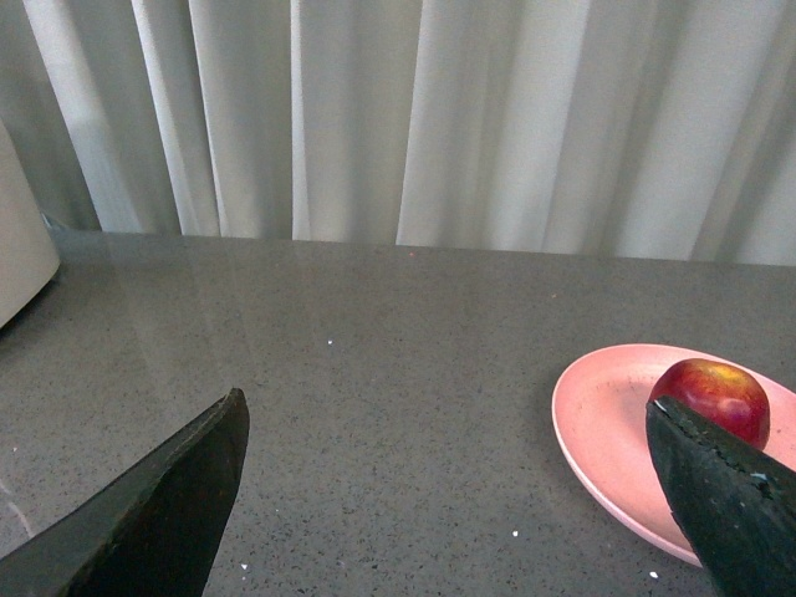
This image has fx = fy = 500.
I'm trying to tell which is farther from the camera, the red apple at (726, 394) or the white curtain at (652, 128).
The white curtain
